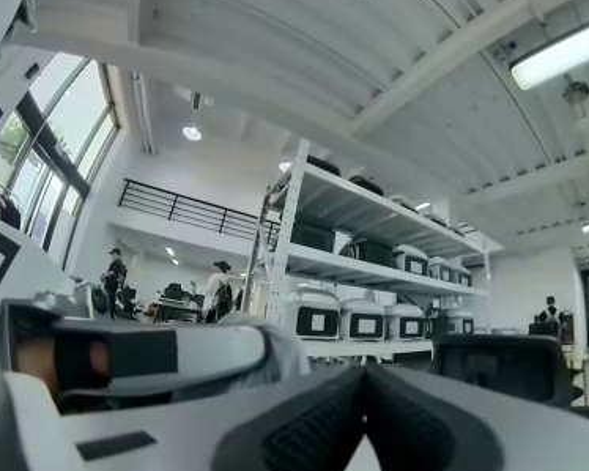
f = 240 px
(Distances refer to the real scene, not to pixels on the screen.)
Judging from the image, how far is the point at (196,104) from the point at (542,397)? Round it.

distance from the point at (196,104) to the point at (542,397) is roughly 6.1 m

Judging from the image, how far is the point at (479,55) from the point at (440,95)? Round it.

distance from the point at (479,55) to the point at (440,95) is roughly 0.5 m

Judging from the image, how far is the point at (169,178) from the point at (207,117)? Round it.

distance from the point at (169,178) to the point at (207,117) is roughly 2.1 m

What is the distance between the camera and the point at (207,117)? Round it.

The point at (207,117) sits 5.6 m from the camera.

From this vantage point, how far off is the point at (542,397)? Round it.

The z-distance from the camera to the point at (542,397) is 0.2 m.

